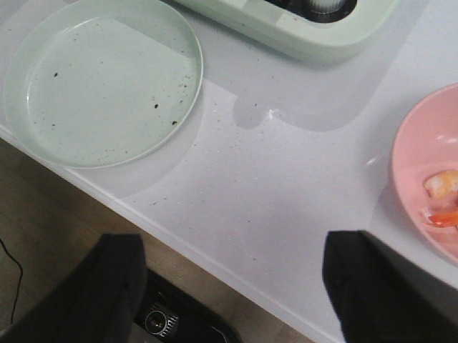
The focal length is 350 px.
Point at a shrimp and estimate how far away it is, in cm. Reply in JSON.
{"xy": [441, 184], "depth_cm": 26.5}
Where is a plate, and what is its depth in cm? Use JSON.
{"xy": [104, 80], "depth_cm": 34.0}
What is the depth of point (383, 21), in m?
0.271
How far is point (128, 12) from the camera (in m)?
0.360
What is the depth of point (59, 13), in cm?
35.1
